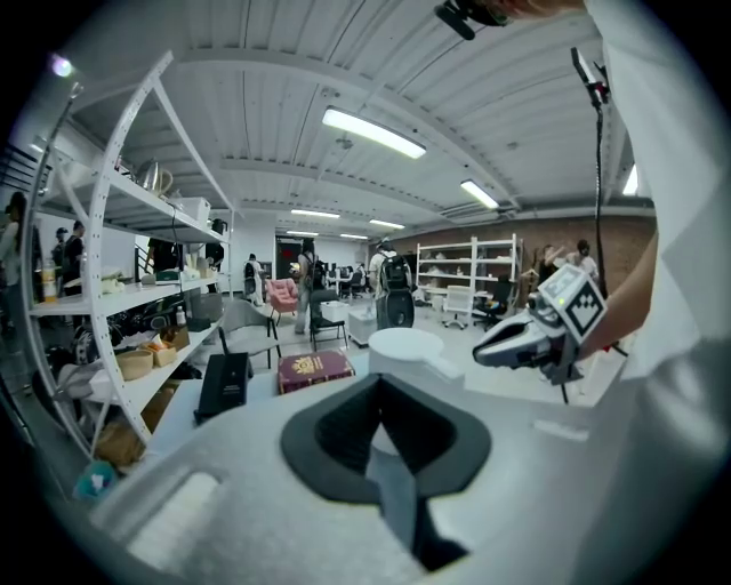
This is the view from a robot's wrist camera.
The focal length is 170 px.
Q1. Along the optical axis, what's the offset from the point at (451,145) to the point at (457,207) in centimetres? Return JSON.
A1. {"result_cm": 223}

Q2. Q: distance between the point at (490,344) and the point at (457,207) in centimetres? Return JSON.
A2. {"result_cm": 460}

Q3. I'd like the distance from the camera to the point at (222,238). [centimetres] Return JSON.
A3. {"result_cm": 141}

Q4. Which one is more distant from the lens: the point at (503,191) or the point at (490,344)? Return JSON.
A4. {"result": "point at (503,191)"}

